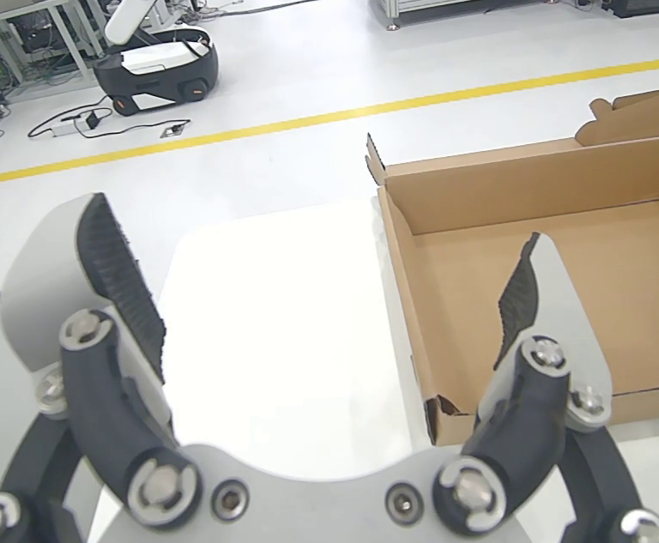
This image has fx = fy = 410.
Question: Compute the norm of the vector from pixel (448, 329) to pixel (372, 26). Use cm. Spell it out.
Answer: Three hundred thirteen centimetres.

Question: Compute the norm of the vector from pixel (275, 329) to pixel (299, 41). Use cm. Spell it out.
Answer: Three hundred five centimetres.

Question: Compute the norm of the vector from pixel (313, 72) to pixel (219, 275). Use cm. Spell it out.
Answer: Two hundred thirty-eight centimetres.

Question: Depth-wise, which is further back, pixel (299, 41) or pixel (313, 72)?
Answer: Pixel (299, 41).

